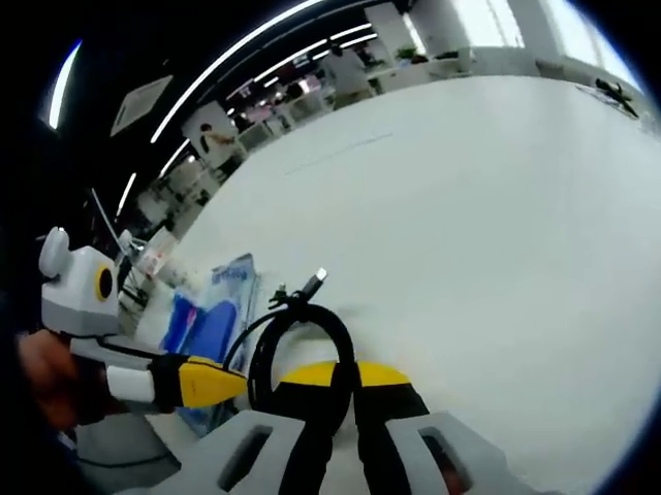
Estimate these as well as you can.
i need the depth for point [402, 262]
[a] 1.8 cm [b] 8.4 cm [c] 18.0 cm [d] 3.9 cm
[c] 18.0 cm

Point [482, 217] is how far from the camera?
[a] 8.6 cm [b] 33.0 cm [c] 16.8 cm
[c] 16.8 cm

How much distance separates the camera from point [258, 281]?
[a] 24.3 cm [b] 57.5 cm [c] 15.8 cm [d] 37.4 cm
[a] 24.3 cm

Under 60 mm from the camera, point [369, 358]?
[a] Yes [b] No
[b] No

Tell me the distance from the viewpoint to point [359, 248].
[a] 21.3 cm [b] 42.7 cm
[a] 21.3 cm

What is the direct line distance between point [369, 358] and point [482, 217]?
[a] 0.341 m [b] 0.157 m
[b] 0.157 m

